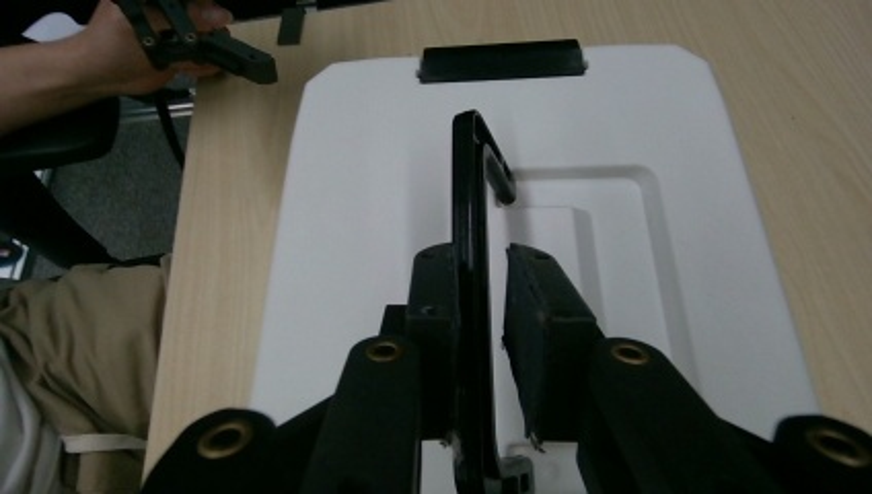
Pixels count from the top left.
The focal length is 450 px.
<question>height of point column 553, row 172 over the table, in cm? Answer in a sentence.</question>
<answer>Measured up from the table, point column 553, row 172 is at 13.9 cm.</answer>
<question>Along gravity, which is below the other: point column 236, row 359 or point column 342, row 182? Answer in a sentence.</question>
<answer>Of point column 236, row 359 and point column 342, row 182, point column 236, row 359 is lower.</answer>
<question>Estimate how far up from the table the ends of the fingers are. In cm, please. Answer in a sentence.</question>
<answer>To bring its tips level with the table, the hand must descend 18.2 cm.</answer>
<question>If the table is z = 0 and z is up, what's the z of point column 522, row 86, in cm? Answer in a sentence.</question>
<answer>Point column 522, row 86 is 14.2 cm above the table.</answer>
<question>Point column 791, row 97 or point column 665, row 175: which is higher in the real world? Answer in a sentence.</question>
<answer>The one that's higher is point column 665, row 175.</answer>
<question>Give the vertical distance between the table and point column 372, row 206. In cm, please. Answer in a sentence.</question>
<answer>Relative to the table, the height of point column 372, row 206 is 14.4 cm.</answer>
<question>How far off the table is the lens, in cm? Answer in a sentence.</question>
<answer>The lens's height over the table is 28.9 cm.</answer>
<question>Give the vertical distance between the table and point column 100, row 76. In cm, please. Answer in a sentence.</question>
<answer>Point column 100, row 76 is 5.5 cm above the table.</answer>
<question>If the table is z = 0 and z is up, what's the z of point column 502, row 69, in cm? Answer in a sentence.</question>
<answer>Measured up from the table, point column 502, row 69 is at 14.3 cm.</answer>
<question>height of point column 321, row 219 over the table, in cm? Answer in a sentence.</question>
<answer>Relative to the table, the height of point column 321, row 219 is 14.4 cm.</answer>
